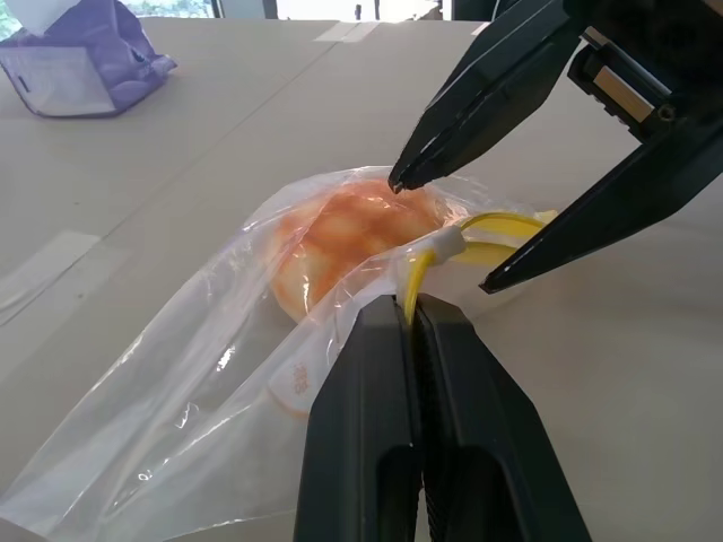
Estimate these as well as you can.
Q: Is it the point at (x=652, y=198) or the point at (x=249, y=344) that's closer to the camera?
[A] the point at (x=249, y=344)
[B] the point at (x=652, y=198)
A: [B]
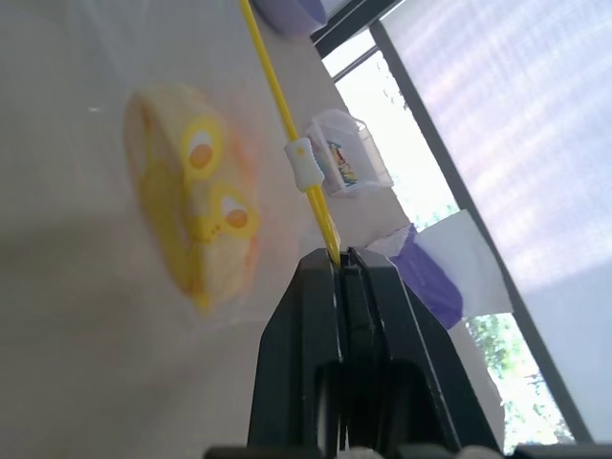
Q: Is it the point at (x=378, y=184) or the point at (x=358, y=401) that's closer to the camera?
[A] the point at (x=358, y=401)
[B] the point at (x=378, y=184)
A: [A]
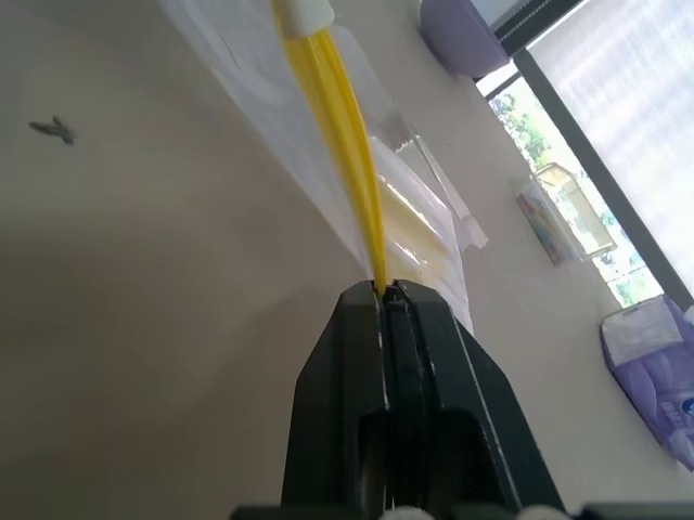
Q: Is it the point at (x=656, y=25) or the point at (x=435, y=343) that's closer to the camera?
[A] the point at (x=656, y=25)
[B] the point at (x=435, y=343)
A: [B]
